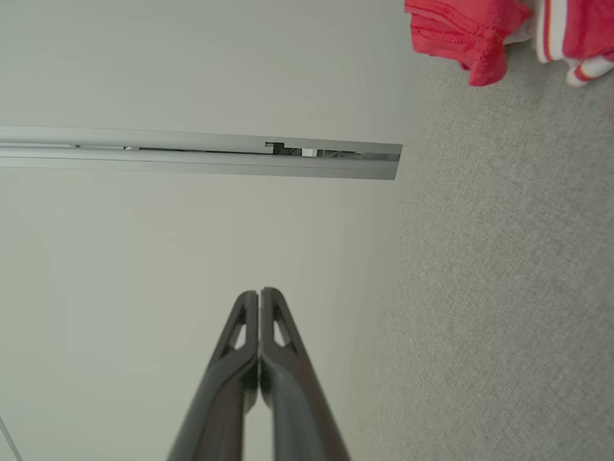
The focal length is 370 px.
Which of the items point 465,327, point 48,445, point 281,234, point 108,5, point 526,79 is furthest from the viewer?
point 48,445

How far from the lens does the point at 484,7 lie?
0.565 feet

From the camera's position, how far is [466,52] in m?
0.207

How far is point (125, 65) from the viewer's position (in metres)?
0.540

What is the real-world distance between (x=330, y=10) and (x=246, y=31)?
0.423 feet

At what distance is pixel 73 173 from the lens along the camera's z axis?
0.591 m

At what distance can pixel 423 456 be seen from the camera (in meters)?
0.297

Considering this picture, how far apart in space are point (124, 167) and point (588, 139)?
0.611 metres

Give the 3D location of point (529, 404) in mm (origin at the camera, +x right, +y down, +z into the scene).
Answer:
(109, 86, 192)

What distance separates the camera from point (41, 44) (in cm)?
49.8

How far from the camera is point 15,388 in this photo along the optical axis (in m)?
0.813

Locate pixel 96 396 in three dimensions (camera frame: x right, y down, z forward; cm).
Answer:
(-54.2, 43.1, 87.1)

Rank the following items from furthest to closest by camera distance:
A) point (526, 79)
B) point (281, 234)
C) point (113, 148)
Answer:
point (281, 234)
point (113, 148)
point (526, 79)

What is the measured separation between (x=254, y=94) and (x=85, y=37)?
269mm

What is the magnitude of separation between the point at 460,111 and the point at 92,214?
0.621m

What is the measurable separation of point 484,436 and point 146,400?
0.909 metres

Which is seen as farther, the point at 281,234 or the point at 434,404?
the point at 281,234

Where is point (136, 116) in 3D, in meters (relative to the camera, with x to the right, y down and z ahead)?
(-0.283, -0.191, 0.578)

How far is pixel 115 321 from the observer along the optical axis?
30.30 inches

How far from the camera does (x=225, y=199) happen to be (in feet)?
2.198

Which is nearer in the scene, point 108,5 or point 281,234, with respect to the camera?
point 108,5

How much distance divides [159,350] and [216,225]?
14.36 inches

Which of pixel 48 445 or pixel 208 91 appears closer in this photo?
pixel 208 91
